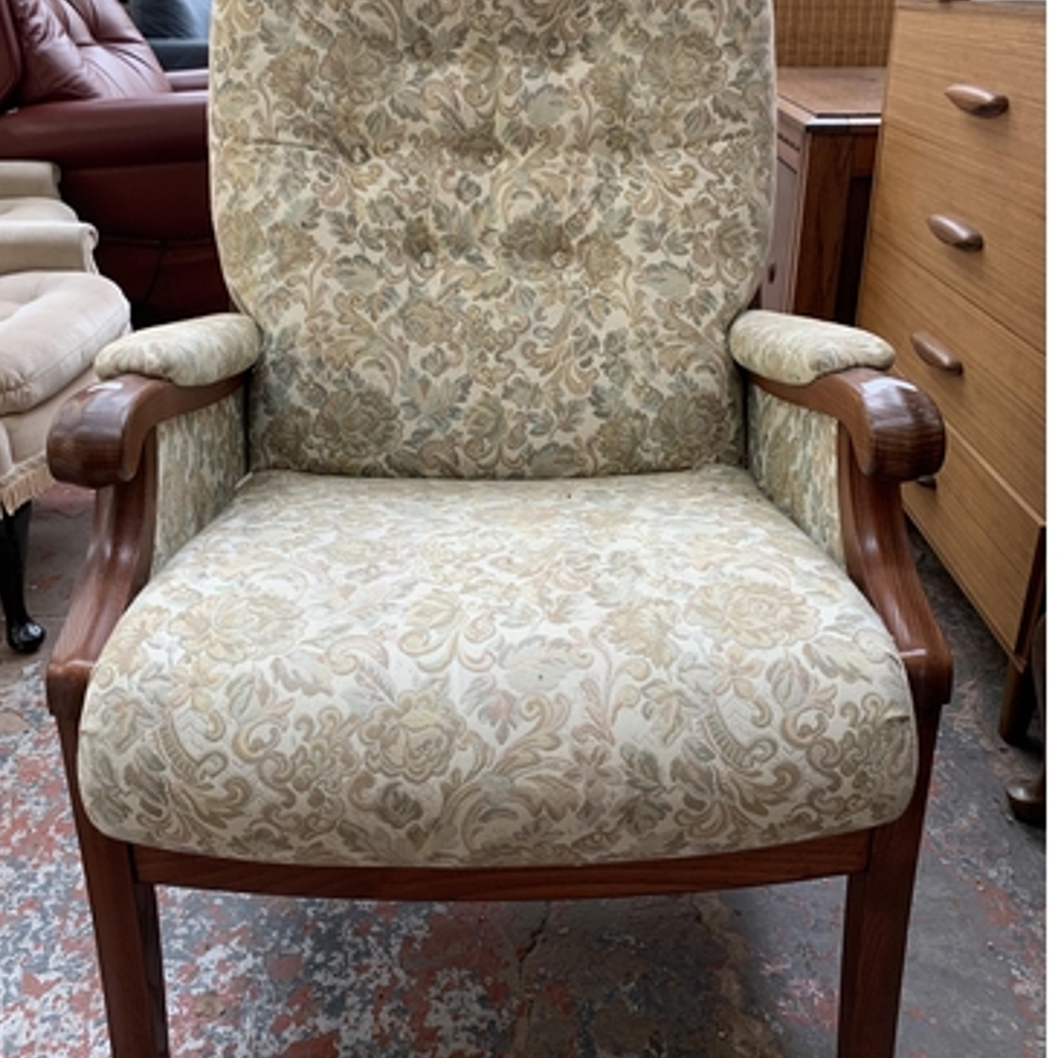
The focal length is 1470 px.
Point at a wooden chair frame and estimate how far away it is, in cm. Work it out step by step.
Position in the image: (856, 856)
Opposite edges: (65, 734), (934, 734)
Size in the image = 934 − 65 = 869 px
Actual size ≈ 59.8 cm
Distance = focal length × actual size / size in the image = 1470 × 59.8 / 869 = 101.2 cm
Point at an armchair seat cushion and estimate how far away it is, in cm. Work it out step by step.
Position in the image: (497, 676)
Opposite edges: (91, 688), (902, 671)
Size in the image = √((902 − 91)² + (688 − 671)²) = 811 px
Actual size ≈ 51.7 cm
Distance = focal length × actual size / size in the image = 1470 × 51.7 / 811 = 93.7 cm
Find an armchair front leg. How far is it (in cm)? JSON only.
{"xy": [100, 601], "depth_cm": 100.5}
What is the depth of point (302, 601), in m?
1.000
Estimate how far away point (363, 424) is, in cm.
128.5
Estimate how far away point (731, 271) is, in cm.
129.1
